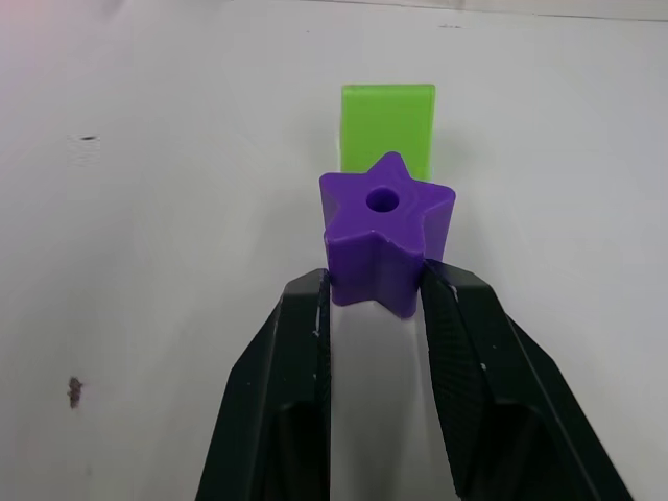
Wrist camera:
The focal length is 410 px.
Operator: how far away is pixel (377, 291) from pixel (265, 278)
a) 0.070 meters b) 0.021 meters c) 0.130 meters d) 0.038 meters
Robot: d
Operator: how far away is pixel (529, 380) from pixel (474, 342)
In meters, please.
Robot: 0.010 meters
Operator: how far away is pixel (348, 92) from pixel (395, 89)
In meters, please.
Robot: 0.014 meters
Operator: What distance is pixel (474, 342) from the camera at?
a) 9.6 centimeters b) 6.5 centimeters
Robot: b
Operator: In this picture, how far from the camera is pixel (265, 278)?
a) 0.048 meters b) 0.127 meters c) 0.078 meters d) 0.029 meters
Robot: b
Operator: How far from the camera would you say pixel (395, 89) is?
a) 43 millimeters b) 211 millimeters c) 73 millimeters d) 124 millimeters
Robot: d
